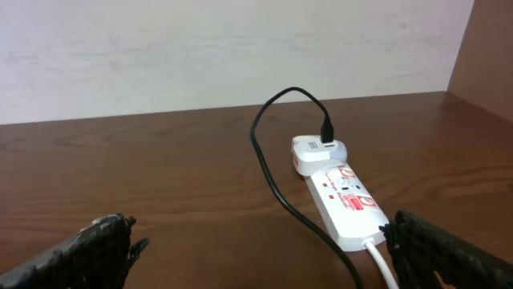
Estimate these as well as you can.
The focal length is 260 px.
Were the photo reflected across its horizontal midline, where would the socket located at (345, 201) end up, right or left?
Right.
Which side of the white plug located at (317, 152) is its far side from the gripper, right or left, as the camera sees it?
Right.
